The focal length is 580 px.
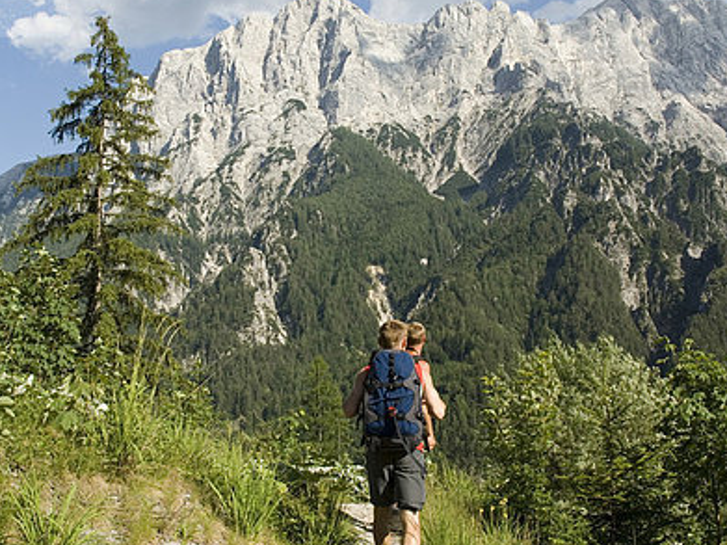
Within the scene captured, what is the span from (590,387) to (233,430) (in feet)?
60.0

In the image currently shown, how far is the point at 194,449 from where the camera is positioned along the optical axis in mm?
5915

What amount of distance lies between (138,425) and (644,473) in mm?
8050

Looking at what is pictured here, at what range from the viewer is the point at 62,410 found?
5.11 m

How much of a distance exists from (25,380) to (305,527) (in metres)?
3.09

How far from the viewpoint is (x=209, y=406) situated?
1038 cm

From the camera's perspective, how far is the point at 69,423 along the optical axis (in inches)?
189

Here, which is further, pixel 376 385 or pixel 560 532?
pixel 560 532

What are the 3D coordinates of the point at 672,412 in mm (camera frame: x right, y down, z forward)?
(4609, 2092, 8815)

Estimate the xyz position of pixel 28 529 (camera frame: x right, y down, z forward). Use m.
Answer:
(-2.32, 1.78, 3.93)

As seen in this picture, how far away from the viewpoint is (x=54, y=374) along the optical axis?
7.62 m

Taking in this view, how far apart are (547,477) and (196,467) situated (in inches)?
245

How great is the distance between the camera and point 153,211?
16533 millimetres

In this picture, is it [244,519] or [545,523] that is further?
[545,523]

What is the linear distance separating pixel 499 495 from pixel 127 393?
5.83 m

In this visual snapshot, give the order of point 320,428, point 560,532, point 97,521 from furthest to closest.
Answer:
1. point 320,428
2. point 560,532
3. point 97,521

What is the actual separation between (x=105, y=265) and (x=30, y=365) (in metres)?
8.71

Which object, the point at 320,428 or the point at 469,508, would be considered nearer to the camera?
the point at 469,508

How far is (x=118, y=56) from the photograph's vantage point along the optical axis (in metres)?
16.1

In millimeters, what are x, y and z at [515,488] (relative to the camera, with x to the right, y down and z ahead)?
(2297, 3271, 8842)

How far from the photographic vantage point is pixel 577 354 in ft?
88.6

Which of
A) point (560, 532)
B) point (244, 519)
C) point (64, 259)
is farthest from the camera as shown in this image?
point (64, 259)

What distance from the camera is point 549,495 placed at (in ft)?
28.8
